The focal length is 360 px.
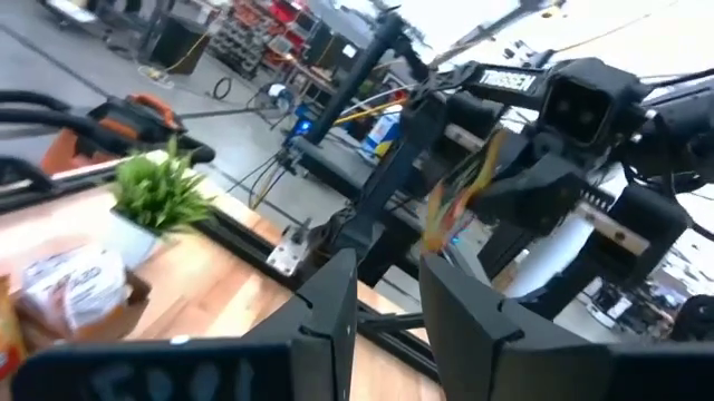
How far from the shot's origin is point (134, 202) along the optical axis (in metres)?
0.423

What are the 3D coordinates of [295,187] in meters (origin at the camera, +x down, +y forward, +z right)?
(-0.152, 3.386, -0.608)

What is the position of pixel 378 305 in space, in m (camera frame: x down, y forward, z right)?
(0.212, 0.751, 0.039)

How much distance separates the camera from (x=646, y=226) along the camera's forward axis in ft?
0.728

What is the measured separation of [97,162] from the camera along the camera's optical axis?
1385 millimetres

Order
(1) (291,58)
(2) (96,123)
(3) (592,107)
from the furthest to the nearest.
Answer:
(1) (291,58) → (2) (96,123) → (3) (592,107)

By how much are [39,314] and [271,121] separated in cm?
443.4

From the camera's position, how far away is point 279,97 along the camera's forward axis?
15.824ft

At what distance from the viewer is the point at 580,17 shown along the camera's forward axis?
335.5cm

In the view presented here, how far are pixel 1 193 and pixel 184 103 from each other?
345.5 cm

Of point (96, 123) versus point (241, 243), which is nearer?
point (241, 243)

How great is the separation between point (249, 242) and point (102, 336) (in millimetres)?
315

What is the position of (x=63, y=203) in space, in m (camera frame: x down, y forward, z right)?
(-0.001, 0.484, -0.403)

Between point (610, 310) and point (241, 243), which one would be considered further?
point (610, 310)

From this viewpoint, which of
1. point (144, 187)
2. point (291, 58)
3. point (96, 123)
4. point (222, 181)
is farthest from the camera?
point (291, 58)

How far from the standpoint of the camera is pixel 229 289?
544 millimetres

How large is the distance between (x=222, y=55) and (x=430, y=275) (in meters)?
5.459

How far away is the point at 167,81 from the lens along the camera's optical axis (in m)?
3.655

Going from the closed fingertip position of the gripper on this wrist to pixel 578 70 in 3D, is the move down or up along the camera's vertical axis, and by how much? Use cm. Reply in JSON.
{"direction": "up", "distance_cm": 11.1}

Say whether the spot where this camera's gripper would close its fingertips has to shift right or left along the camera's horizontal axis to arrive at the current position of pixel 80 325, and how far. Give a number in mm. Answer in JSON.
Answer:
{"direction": "left", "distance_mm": 261}

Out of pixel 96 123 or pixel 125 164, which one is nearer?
pixel 125 164

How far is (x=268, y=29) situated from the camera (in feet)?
15.393

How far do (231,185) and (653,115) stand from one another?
2686 millimetres

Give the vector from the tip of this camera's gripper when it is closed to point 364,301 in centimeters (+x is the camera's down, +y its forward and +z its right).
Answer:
(17.5, 61.1, -0.2)

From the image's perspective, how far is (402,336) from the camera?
683 mm

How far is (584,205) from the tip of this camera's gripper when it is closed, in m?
0.200
